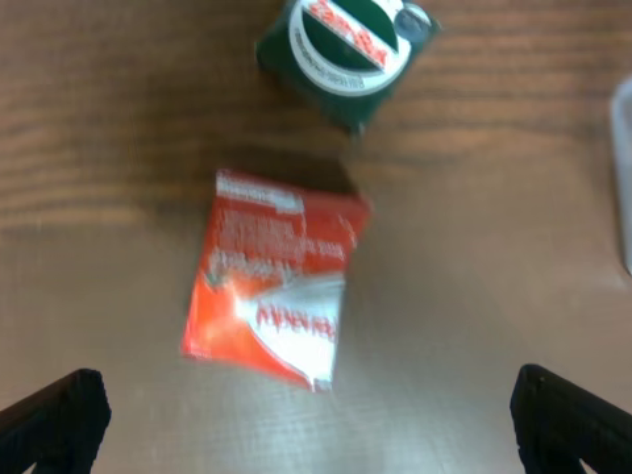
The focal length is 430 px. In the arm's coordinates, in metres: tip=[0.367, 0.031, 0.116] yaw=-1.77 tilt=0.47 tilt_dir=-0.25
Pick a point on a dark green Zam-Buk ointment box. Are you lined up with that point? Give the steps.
Dark green Zam-Buk ointment box: pixel (341, 46)
Going straight down, the gripper lands at: (291, 319)
Offset right in the image ≈ 0.021 m
Offset up in the image ≈ 0.123 m
Image right, in the arm's axes = (cos(yaw), sin(yaw)) = (cos(-1.77), sin(-1.77)) = (-0.198, -0.980)
Image up, in the arm's axes = (-sin(yaw), cos(yaw)) = (0.980, -0.198)
Move = offset right × image right + offset up × image up = 0.021 × (-0.198, -0.980) + 0.123 × (0.980, -0.198) = (0.116, -0.045) m
Goal = tip + move = (0.367, 0.031) + (0.116, -0.045) = (0.483, -0.014) m
Length of the move = √(0.116² + (-0.045)²) = 0.124 m
Lined up (within 0.02 m)? 0.124 ≥ 0.02, so no
